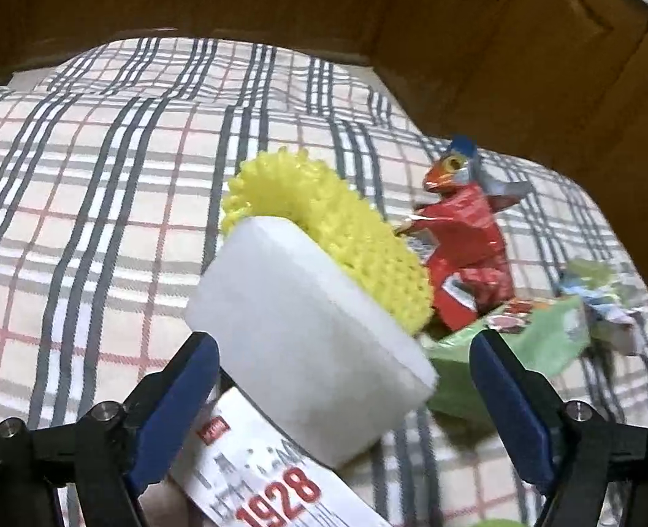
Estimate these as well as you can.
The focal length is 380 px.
1. From this vantage point, how far off is the point at (440, 515)?
A) 74 mm B) 142 mm
B
2. The point at (503, 497) is less than 300 mm from camera, true?
A) Yes B) No
A
3. what's the gap in depth from the point at (121, 129) to the point at (178, 8)
A) 352 mm B) 3264 mm C) 1553 mm D) 739 mm
D
4. Between the point at (121, 129) and the point at (503, 497), what's the distance?
A) 164 mm B) 606 mm C) 86 mm D) 315 mm
D
5. Which lies at the greater depth: the point at (390, 78) or the point at (238, 482)?
A) the point at (238, 482) B) the point at (390, 78)
B
6. How far back from the lens is the point at (411, 46)?
A) 1917 mm B) 1132 mm
B
7. The point at (390, 78) and the point at (178, 8): distance?
A) 99 mm B) 402 mm C) 199 mm D) 809 mm
D
